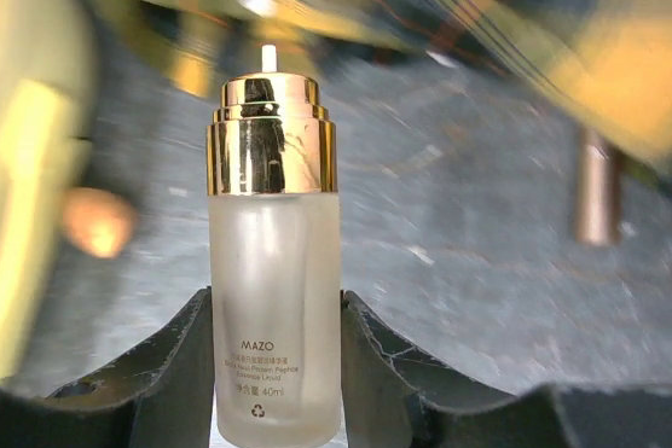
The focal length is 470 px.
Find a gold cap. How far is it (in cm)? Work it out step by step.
Pixel: (270, 133)
Endpoints: (215, 121), (328, 117)
Size in the image = sqrt((328 - 215)^2 + (121 - 117)^2) = 113 px
Physical size ≈ 3.0 cm
Distance from the camera = focal length * physical size / size in the image = 470 * 3.0 / 113 = 12.5 cm
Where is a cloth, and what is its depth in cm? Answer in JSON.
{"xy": [571, 23], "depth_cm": 19.1}
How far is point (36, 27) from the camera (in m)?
0.250
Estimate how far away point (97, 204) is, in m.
0.301
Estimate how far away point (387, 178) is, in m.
0.287
